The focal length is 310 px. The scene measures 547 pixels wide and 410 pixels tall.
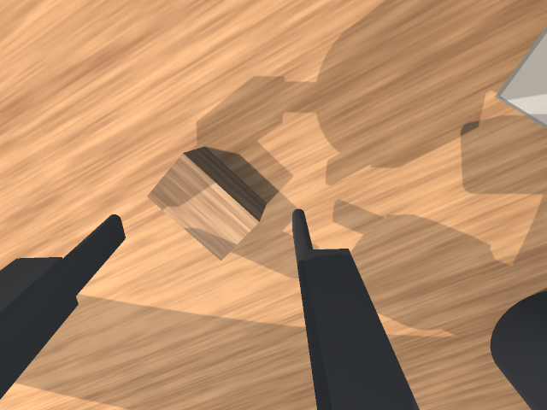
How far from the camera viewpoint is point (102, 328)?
22.6 centimetres

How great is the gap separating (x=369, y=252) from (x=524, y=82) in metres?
0.12

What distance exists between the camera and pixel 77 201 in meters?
0.20

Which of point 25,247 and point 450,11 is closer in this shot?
point 450,11

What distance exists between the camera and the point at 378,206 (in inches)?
7.25

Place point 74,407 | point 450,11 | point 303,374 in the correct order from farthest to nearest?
point 74,407
point 303,374
point 450,11

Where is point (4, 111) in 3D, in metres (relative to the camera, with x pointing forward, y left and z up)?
(0.188, 0.163, 0.057)

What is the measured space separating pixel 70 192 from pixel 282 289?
15.0 centimetres

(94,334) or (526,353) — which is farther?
(94,334)

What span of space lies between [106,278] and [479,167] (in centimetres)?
24.5

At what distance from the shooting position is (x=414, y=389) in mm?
217

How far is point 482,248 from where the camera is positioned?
0.610 feet

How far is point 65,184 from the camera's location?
0.648 ft

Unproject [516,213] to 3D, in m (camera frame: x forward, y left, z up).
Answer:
(0.178, -0.140, -0.005)

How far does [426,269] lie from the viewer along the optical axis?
19.2cm

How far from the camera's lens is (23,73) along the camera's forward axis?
0.593 feet

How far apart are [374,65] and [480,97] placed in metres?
0.06
